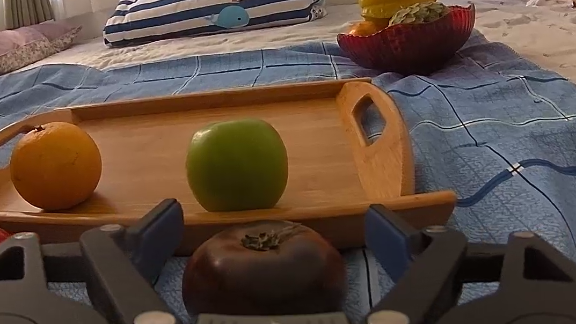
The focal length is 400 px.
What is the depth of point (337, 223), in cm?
18.7
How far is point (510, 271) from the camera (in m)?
0.07
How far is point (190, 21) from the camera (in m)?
1.18
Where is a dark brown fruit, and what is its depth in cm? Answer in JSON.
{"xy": [264, 267], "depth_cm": 11.0}
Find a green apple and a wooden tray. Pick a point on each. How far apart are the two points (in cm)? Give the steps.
Green apple: pixel (236, 165), depth ≈ 20.1 cm
Wooden tray: pixel (321, 133), depth ≈ 33.3 cm
Gap across the image ≈ 5.9 cm
Depth gap = 33.3 - 20.1 = 13.2 cm
Distance = √(gap across the image² + depth gap²) = √(5.9² + 13.2²) = 14.5 cm
